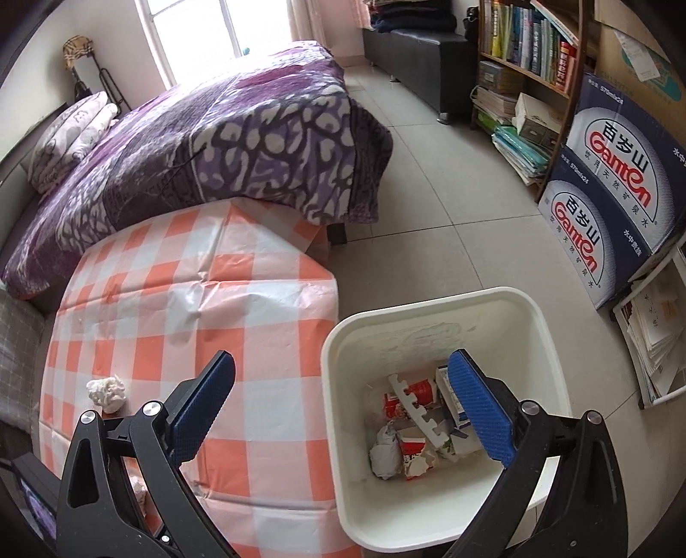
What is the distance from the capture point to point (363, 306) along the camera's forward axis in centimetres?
52.8

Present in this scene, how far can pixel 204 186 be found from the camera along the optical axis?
390mm

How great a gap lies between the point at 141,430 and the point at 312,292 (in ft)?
0.733

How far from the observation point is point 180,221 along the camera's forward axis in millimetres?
359

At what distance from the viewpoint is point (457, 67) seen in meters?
0.665

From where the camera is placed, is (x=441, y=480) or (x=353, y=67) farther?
(x=353, y=67)

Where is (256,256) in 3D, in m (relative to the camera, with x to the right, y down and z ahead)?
(-0.106, -0.029, 0.311)

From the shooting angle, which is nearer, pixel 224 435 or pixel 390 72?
pixel 224 435

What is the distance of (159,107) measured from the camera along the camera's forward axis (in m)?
0.710

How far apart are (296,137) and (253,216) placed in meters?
0.139

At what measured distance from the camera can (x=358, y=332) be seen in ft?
0.798

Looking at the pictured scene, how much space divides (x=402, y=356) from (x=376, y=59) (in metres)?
1.975

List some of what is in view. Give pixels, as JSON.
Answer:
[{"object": "white plastic bin", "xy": [433, 528]}]

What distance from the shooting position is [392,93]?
1169 millimetres

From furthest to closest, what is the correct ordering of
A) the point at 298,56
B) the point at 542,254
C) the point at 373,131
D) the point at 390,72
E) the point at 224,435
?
the point at 390,72 > the point at 298,56 > the point at 542,254 > the point at 373,131 > the point at 224,435

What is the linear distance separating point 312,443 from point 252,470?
0.062 meters

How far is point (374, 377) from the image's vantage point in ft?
1.239

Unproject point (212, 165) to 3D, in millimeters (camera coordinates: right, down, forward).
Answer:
(-218, -191, 373)
